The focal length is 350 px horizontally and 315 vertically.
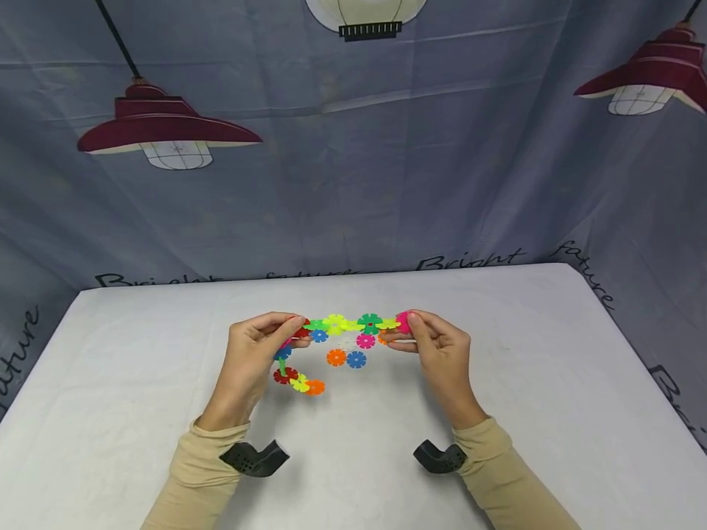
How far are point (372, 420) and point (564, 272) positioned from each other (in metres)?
0.514

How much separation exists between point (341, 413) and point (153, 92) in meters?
0.511

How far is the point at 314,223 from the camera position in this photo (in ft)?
1.824

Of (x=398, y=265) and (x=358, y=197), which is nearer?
(x=358, y=197)

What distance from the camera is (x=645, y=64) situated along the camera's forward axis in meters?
0.441

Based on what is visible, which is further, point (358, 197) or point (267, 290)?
point (267, 290)

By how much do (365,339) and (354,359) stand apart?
4.3 cm

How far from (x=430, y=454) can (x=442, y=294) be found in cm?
33.6

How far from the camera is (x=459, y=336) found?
40.8cm

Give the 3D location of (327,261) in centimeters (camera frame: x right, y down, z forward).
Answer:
(-4.9, -0.7, 66.2)

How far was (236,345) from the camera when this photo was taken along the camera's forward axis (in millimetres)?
412

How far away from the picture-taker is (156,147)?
42.0 centimetres

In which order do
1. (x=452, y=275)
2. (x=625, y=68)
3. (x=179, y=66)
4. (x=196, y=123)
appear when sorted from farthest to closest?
(x=452, y=275), (x=625, y=68), (x=196, y=123), (x=179, y=66)

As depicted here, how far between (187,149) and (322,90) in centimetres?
18.3

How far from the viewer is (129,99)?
0.372 m

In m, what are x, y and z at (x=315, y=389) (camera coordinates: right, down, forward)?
(-0.052, 0.190, 0.479)

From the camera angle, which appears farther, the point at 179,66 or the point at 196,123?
the point at 196,123

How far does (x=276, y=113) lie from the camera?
398 millimetres

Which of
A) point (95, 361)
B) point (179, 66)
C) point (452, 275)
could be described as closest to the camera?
point (179, 66)

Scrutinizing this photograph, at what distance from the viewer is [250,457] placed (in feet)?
1.207

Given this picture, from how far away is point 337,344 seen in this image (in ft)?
1.956

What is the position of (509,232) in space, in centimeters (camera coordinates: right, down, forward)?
(29.9, -6.9, 65.6)

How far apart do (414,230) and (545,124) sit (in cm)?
25.4
